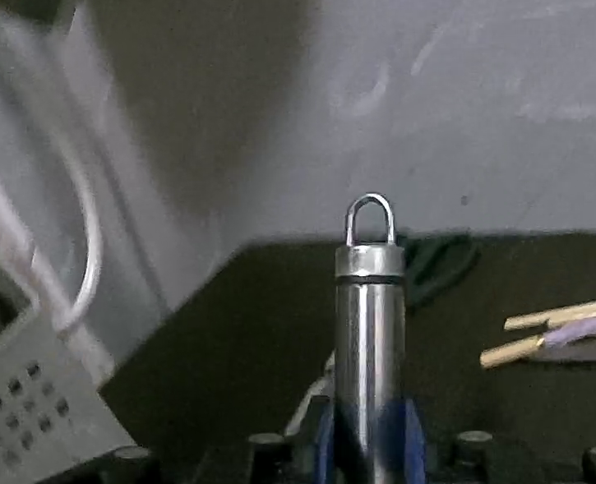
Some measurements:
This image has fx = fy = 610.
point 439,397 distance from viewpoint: 272mm
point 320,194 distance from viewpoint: 428mm
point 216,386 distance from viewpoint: 353mm
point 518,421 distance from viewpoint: 238mm
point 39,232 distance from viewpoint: 620mm
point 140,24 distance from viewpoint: 434mm
